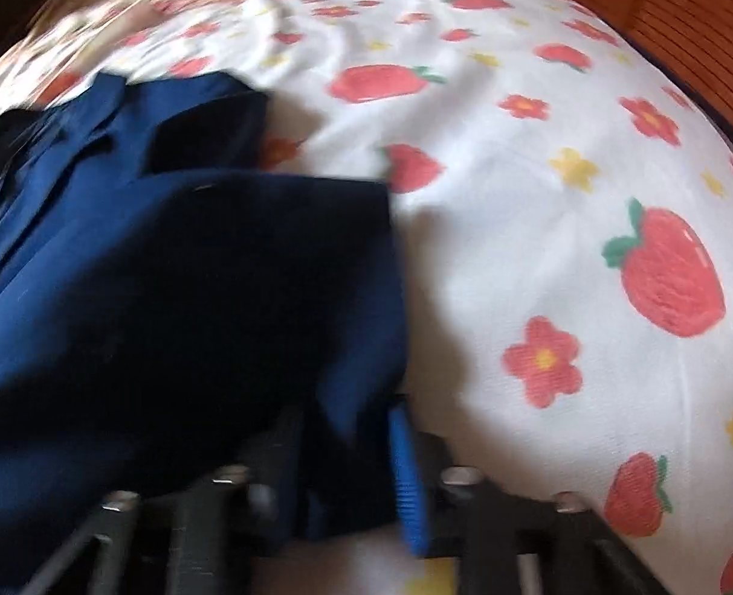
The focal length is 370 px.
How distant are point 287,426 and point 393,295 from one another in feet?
0.19

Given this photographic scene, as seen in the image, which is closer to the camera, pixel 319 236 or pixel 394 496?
pixel 394 496

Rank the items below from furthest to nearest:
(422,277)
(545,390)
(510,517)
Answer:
1. (422,277)
2. (545,390)
3. (510,517)

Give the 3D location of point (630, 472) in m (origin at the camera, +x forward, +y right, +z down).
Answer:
(0.099, 0.097, 0.062)

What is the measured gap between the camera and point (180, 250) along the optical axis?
0.327 ft

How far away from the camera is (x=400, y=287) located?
0.13m

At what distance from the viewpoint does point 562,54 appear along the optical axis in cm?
22.8

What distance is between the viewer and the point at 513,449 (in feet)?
0.36

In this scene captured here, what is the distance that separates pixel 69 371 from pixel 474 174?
181 millimetres

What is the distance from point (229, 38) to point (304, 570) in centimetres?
41.0

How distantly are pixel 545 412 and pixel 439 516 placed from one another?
0.07 metres

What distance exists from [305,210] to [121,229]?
2.47 inches

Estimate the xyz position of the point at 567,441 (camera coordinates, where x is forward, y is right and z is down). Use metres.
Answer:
(0.108, 0.070, 0.049)

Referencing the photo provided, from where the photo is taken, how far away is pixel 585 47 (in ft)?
0.77

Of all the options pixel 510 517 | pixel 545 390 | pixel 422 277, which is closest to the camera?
pixel 510 517

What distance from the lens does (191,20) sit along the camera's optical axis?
344mm

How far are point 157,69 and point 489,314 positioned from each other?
346 mm

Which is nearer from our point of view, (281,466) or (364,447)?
(281,466)

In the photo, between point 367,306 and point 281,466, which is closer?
point 281,466

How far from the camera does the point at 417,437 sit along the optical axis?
0.09m

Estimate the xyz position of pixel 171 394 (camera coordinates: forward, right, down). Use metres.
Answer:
(0.092, -0.055, 0.027)

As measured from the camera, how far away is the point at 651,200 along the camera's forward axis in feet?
0.50

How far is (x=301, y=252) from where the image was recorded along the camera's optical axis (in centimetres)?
12.3
